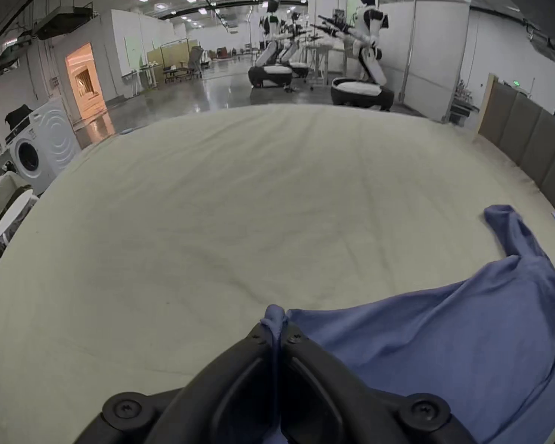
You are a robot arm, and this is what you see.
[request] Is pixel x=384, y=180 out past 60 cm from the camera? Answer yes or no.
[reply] no
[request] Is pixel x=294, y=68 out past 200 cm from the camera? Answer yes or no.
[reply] yes
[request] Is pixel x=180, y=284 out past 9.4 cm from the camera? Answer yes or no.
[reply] yes
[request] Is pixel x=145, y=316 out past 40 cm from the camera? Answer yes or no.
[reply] no
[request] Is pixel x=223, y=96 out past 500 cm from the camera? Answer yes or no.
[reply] no
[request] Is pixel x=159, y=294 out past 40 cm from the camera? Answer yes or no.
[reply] no
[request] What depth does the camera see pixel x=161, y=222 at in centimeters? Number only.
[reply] 28.6
